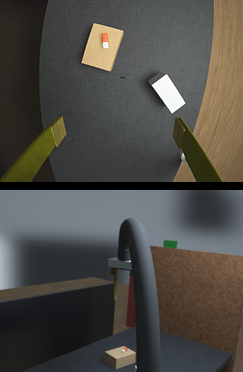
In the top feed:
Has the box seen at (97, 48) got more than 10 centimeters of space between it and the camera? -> yes
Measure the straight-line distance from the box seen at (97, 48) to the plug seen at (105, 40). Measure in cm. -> around 3.3 centimeters
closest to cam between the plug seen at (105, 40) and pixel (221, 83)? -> the plug seen at (105, 40)
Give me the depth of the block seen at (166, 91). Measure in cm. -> around 33.1 centimeters
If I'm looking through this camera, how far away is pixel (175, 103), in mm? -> around 337 millimeters
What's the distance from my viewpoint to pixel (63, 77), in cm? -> around 40.1 centimeters
